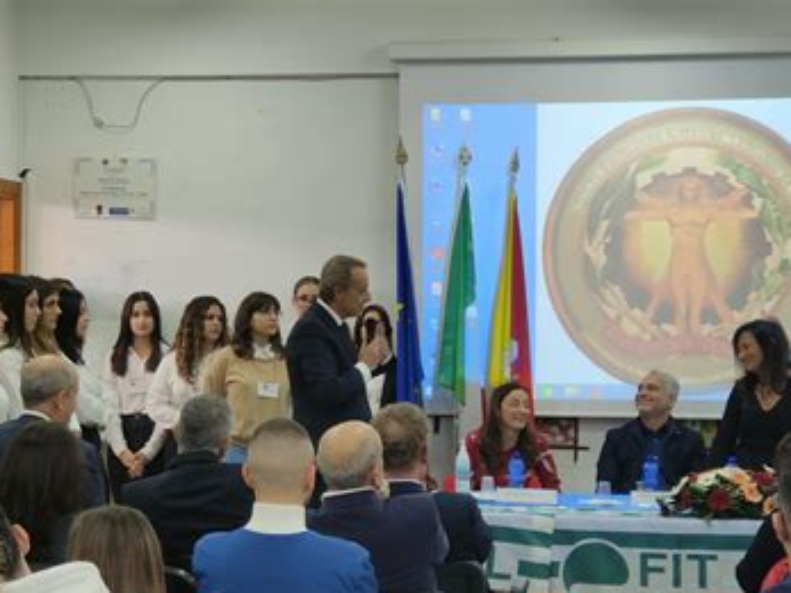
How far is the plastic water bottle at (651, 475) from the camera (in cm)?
657.6
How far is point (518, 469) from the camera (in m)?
6.438
